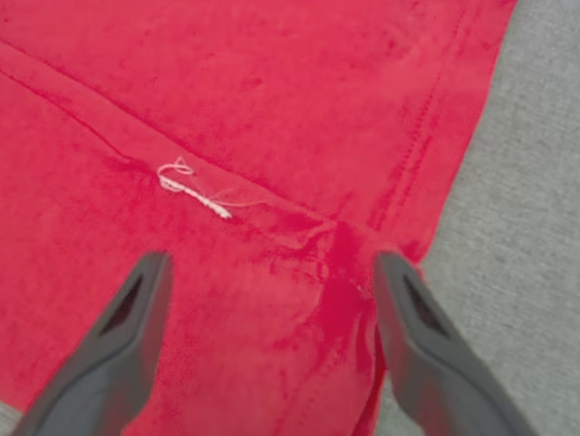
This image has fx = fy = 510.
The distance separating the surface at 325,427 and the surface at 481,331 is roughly 58 mm.
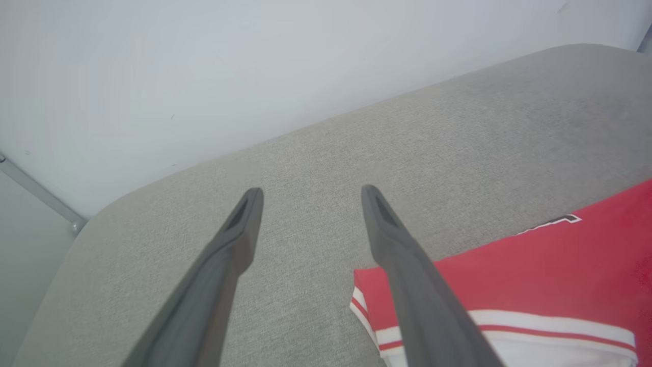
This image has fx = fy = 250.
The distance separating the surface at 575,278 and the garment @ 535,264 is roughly 29 mm.
